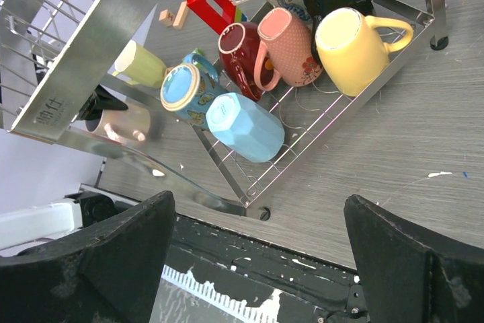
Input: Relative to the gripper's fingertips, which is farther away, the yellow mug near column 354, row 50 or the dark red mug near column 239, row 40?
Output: the dark red mug
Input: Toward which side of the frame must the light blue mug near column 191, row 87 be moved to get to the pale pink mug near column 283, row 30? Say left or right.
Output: right
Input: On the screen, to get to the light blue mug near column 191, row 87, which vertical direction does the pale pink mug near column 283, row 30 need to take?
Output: down
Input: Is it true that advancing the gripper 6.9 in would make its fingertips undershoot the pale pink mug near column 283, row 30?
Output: yes
